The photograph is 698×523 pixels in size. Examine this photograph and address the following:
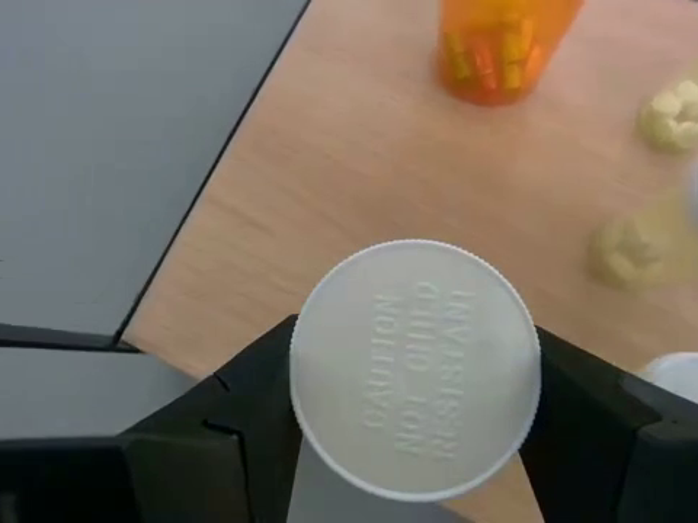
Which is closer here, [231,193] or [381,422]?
[381,422]

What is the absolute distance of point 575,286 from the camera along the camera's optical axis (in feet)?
0.498

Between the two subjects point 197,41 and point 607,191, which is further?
point 197,41

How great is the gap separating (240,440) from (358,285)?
0.037m

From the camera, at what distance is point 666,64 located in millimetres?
164

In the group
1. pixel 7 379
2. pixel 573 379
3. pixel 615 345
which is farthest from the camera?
pixel 7 379

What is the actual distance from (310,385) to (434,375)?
2.2 cm

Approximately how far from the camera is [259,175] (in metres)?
0.170

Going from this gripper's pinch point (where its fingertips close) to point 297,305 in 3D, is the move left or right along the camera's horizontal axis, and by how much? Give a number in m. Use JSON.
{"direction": "left", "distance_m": 0.032}

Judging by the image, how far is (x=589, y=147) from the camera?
16.1 centimetres

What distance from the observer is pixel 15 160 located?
23.0 cm

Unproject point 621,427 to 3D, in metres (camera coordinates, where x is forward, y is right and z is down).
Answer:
(0.063, 0.037, 0.023)

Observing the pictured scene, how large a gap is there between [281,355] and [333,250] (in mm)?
79

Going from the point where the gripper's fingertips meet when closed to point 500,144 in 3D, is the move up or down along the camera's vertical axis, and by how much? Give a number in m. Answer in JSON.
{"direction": "up", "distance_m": 0.059}

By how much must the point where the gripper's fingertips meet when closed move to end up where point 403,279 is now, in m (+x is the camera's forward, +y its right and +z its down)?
(-0.020, -0.005, -0.015)

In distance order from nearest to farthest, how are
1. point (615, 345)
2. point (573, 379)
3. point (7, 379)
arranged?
1. point (573, 379)
2. point (615, 345)
3. point (7, 379)

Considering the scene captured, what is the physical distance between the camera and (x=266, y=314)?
0.523ft

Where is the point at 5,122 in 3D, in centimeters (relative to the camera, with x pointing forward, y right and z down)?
(23.4, -16.6, -6.7)

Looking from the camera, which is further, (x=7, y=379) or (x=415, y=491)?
(x=7, y=379)

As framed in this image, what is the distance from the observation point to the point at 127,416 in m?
0.204

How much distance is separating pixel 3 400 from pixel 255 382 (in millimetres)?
194

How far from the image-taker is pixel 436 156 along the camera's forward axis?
166 millimetres

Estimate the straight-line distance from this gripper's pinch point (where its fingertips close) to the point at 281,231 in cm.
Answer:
7.4

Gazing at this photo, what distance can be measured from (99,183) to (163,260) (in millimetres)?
84

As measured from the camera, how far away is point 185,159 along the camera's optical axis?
0.224 meters

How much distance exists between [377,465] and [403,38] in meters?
0.153

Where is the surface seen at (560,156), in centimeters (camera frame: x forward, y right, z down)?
(16.1, 7.3, -3.7)
